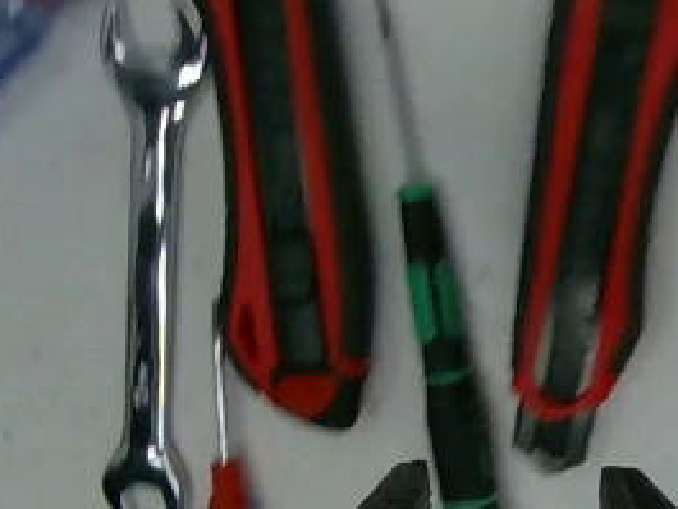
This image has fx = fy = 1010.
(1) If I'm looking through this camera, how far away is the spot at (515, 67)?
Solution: 25.1 centimeters
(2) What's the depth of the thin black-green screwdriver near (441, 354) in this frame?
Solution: 25.9 centimeters
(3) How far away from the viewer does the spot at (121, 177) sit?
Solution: 28.6 centimeters
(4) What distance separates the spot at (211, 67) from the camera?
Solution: 26.1 centimeters
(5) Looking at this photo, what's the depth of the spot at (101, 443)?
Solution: 30.3 centimeters
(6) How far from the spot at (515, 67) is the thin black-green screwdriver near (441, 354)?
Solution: 7.5 centimeters
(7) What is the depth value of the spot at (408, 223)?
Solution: 25.8 centimeters
